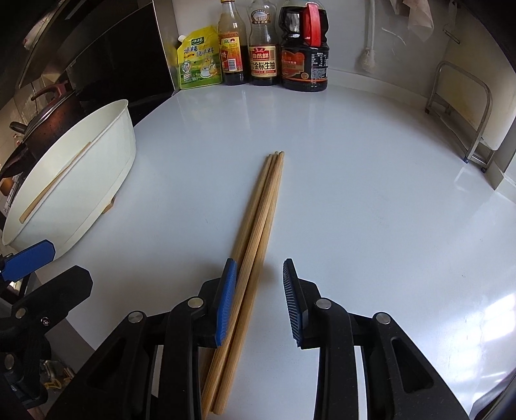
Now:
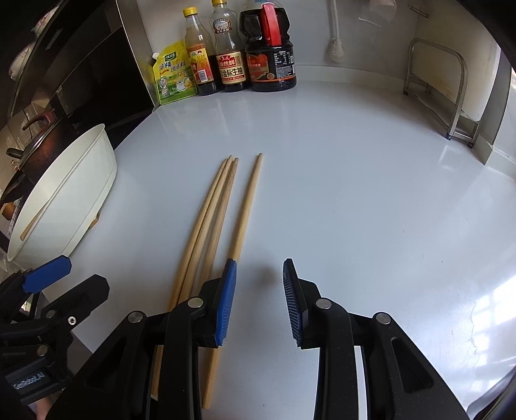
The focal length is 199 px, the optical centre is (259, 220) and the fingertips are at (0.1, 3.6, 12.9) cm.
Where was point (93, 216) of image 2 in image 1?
[108, 200]
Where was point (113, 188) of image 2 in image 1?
[131, 172]
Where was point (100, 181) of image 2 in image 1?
[119, 161]
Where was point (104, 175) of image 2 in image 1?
[124, 156]
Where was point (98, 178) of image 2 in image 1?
[118, 158]
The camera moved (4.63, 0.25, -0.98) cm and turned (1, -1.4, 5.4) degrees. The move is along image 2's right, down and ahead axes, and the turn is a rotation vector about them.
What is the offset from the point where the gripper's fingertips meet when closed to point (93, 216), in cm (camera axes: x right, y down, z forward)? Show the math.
Match in image 1: (108, 200)
Lens distortion: too large to triangulate
Depth by eye: about 19.2 cm
Right of the camera: about -21.6 cm
Down from the camera: about -0.6 cm
From the fingertips = (right, down, depth) - fingertips = (-21.6, -0.6, 19.2) - (0.1, 3.6, 12.9) = (-21.7, -4.2, 6.3) cm
Would the fingertips close on that exact spot? no
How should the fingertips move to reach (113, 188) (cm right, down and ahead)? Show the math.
Match in image 1: (131, 172)
Lens distortion: too large to triangulate
Depth by eye: about 23.9 cm
Right of the camera: about -22.0 cm
Down from the camera: about -4.9 cm
From the fingertips = (right, down, depth) - fingertips = (-22.0, -4.9, 23.9) - (0.1, 3.6, 12.9) = (-22.1, -8.5, 11.0) cm
Would the fingertips close on that exact spot? no
